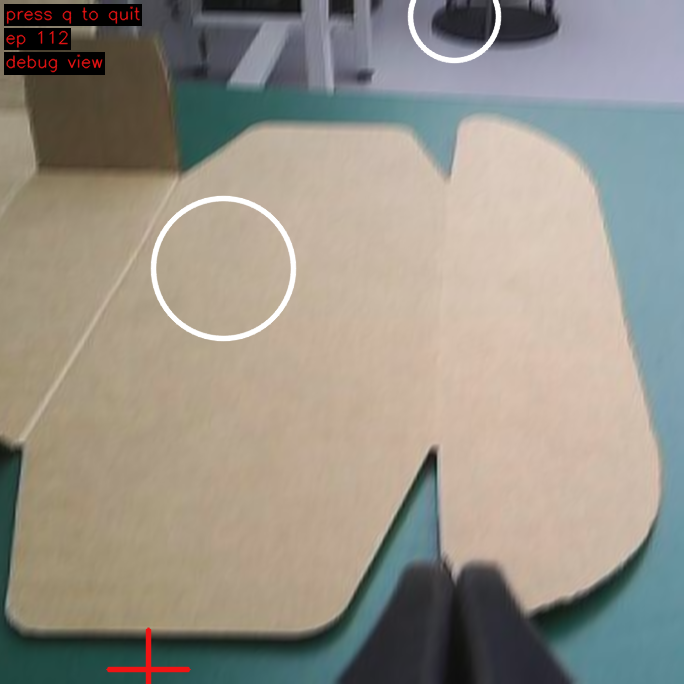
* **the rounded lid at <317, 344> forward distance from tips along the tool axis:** 326 mm.
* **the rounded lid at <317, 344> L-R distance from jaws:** Left: 65 mm.
